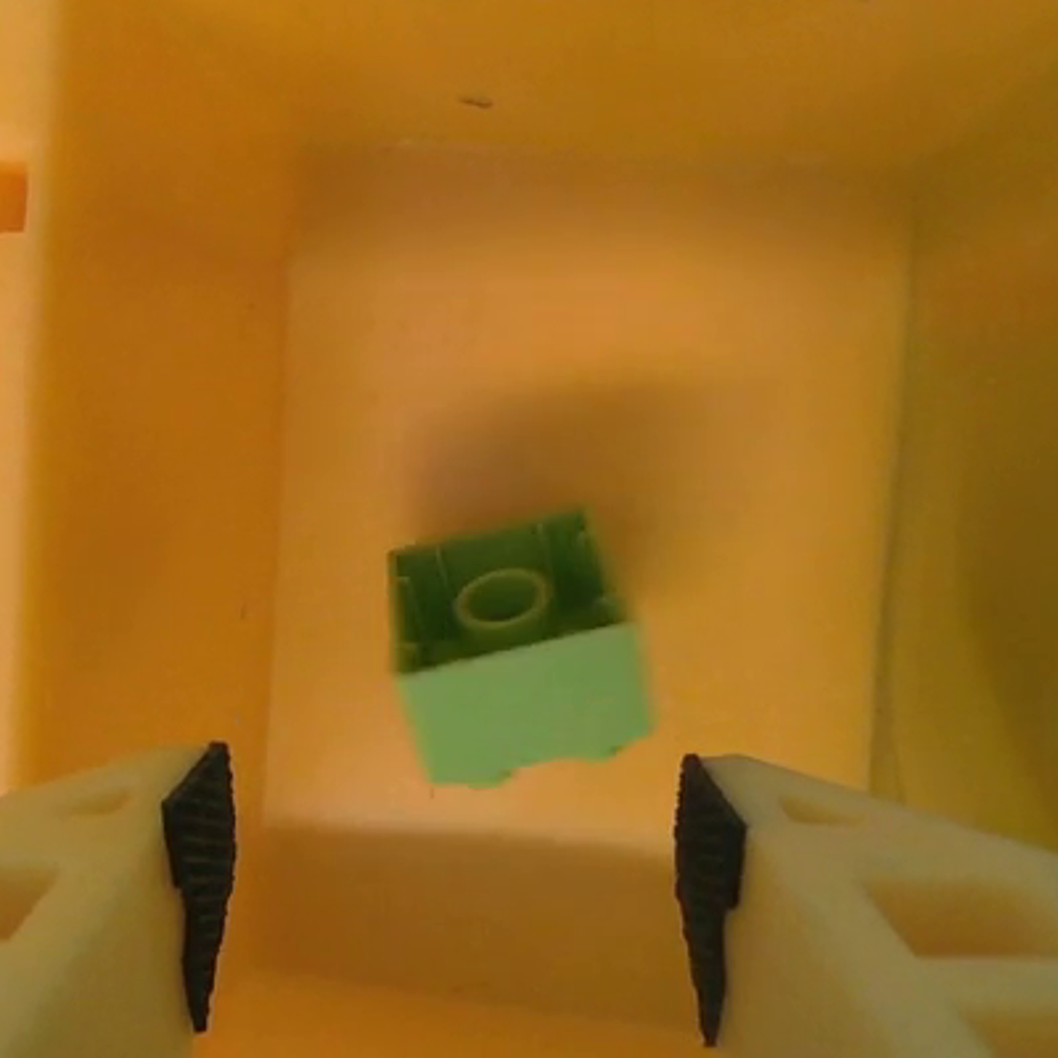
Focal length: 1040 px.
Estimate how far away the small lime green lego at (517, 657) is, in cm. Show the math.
Physical span ≈ 3.2 cm
Edges: (489, 531), (541, 761)
Span in pixels = √((541 - 489)² + (761 - 531)²) = 236 px
Distance = focal length · physical span / span in pixels = 1040 · 3.2 / 236 = 14.1 cm
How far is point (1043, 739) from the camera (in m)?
0.105
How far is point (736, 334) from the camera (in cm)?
16.2
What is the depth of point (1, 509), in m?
0.100
